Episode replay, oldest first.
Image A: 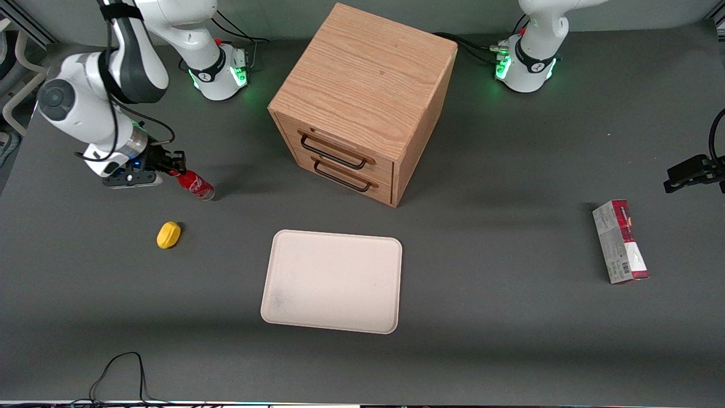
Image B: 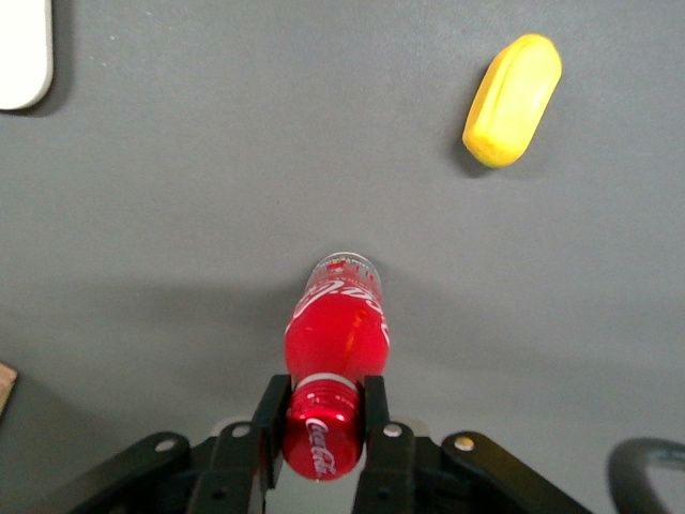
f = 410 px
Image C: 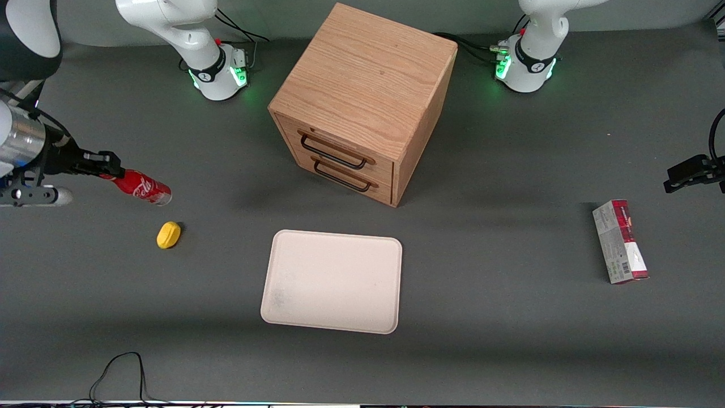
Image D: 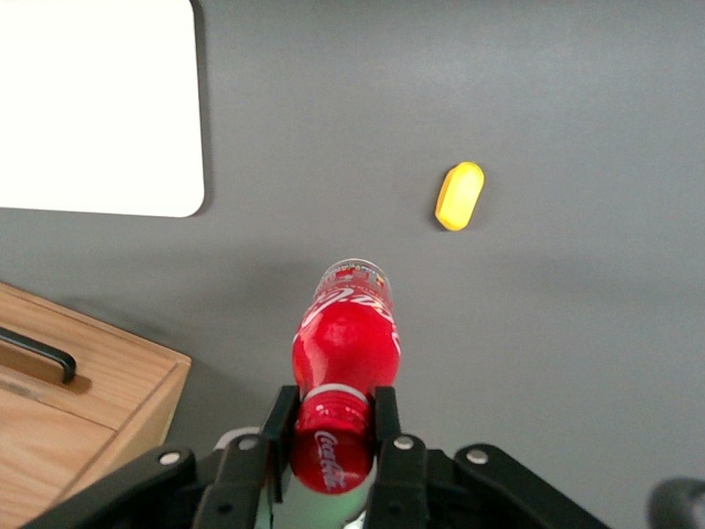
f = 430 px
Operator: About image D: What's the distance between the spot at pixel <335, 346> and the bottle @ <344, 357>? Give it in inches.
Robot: 0.3
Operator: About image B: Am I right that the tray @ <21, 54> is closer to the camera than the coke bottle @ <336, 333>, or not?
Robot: no
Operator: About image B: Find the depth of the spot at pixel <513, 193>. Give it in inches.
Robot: 11.8
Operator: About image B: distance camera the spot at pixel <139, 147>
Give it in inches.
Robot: 11.9
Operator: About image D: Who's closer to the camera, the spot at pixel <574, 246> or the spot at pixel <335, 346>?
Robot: spot at pixel <335, 346>
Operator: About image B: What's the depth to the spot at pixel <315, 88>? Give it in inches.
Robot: 11.4
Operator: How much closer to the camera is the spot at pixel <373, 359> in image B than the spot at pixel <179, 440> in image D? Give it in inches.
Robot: 19.6
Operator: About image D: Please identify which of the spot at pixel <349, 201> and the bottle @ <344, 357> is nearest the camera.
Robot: bottle @ <344, 357>
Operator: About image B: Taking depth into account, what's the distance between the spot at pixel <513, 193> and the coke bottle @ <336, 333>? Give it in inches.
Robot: 7.8
